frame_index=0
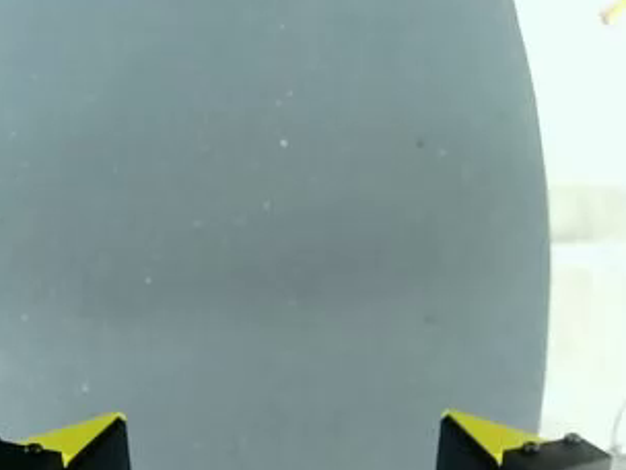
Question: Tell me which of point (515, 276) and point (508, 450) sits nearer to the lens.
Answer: point (508, 450)

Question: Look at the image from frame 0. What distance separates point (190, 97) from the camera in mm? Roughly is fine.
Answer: 327 mm

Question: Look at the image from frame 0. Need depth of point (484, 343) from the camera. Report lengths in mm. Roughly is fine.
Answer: 332 mm

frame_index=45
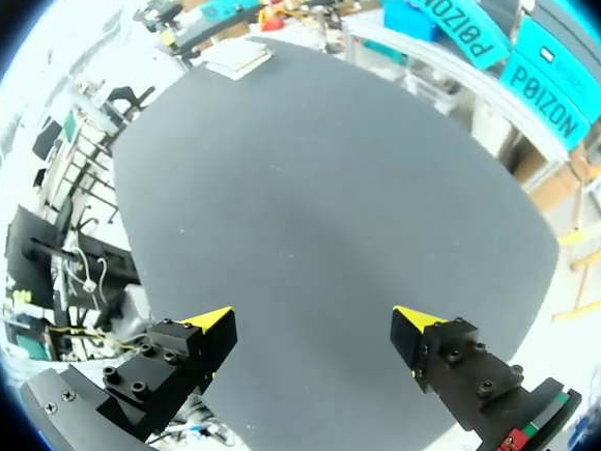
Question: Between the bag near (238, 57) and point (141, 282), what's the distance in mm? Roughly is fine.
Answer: 602 mm

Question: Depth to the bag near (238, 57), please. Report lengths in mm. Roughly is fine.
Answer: 460 mm

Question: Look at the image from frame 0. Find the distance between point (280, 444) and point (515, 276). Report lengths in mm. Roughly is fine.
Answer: 235 mm

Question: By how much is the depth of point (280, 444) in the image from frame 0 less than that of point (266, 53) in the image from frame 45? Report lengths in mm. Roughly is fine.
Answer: 176 mm

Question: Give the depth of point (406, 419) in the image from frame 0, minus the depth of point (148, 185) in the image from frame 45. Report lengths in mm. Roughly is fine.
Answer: -101 mm

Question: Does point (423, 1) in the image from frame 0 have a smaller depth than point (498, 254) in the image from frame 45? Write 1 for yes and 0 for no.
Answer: 0

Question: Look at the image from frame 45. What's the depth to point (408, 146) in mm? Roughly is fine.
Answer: 333 mm

